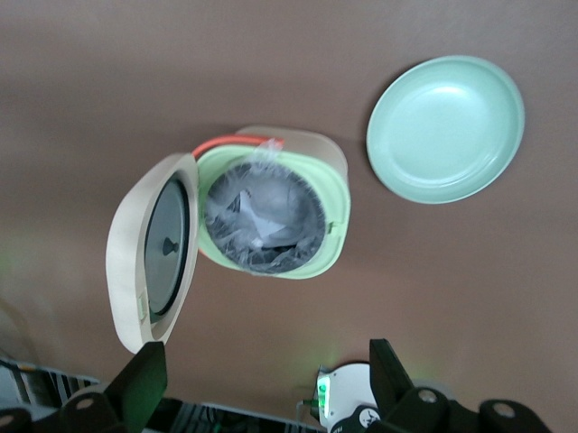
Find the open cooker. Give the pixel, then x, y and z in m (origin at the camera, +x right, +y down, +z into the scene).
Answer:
[336, 217], at (0.050, 0.001, 0.399)

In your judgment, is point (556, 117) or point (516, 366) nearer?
point (556, 117)

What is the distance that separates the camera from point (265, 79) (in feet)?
1.628

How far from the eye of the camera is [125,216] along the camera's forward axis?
27.2 centimetres

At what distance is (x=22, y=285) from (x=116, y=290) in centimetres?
66.1

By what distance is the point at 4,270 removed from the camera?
738mm

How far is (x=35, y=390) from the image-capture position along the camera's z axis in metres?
0.920

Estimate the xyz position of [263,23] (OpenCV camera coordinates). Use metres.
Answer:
(-0.040, -0.261, 0.466)

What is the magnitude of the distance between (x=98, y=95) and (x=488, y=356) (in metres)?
0.824

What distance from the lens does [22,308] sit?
785mm

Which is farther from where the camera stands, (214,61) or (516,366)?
(516,366)

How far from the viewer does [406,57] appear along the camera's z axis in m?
0.458

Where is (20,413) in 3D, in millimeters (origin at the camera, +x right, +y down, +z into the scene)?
(-72, 52, 92)

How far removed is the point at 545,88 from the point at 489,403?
504mm

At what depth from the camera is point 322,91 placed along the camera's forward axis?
49.2 cm

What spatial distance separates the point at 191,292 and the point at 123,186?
9.51 inches

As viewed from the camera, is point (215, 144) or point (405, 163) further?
point (405, 163)

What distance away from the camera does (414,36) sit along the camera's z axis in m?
0.447
